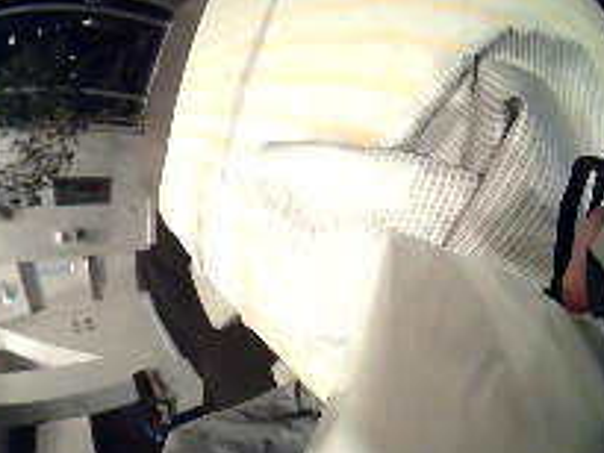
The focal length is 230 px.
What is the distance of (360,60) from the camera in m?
0.228

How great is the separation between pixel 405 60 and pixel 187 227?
557mm

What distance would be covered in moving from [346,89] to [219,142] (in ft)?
0.916

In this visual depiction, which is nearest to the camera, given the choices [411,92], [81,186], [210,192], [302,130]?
[411,92]

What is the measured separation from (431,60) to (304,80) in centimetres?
16.6

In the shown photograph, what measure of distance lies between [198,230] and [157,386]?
2494 mm

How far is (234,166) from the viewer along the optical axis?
1.267 feet

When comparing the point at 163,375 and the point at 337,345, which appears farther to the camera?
the point at 163,375

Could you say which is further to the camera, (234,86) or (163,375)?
(163,375)

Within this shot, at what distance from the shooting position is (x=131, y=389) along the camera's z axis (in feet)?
6.001

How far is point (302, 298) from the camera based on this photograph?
289 mm

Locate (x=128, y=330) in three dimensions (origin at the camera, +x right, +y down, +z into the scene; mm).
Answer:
(-2405, 1442, 2420)

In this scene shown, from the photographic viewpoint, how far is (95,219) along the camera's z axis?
207.9cm

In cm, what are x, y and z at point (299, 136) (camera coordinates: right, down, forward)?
(-0.3, -12.0, 29.4)

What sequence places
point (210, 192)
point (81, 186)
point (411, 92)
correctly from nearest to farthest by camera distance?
point (411, 92) < point (210, 192) < point (81, 186)

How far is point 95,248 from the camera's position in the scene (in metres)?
2.166

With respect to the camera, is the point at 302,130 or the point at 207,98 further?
the point at 207,98

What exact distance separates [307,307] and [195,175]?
0.401 metres

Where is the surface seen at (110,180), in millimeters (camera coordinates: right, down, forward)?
(-2225, -576, 2104)

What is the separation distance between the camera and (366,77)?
22.5 centimetres

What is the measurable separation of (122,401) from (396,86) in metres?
3.559

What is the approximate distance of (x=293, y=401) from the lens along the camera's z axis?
1.672 ft

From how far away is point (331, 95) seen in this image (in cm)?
25.7
